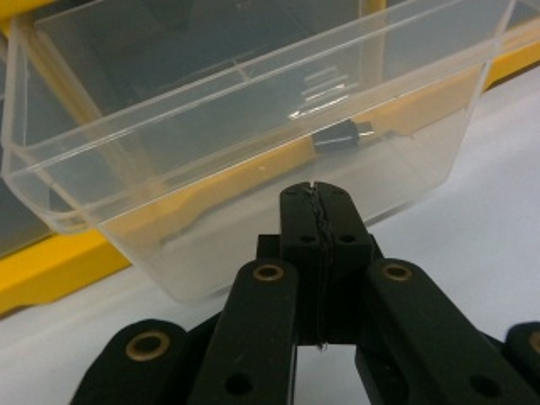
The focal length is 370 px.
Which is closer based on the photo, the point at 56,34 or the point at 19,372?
the point at 56,34

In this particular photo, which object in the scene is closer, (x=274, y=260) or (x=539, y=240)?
(x=274, y=260)

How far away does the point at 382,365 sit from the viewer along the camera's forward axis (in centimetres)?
7.1

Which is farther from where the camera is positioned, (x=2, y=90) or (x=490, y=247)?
(x=490, y=247)

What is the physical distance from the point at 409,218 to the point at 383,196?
1.6cm

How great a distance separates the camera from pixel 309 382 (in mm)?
132

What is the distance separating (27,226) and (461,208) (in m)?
0.184

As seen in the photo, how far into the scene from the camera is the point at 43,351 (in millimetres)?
157

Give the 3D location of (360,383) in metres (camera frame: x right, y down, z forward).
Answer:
(0.032, 0.065, 0.129)

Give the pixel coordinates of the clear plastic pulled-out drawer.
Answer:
(257, 127)

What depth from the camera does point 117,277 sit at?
0.172 m

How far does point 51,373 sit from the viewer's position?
151 mm

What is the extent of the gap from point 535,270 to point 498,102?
99 mm

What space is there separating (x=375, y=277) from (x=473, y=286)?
3.68 inches

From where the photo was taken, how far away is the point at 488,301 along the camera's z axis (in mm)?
138

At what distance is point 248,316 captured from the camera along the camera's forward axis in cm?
6.1

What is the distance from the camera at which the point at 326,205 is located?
9.3 centimetres

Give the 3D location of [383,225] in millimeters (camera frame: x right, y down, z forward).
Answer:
(51, 10, 163)
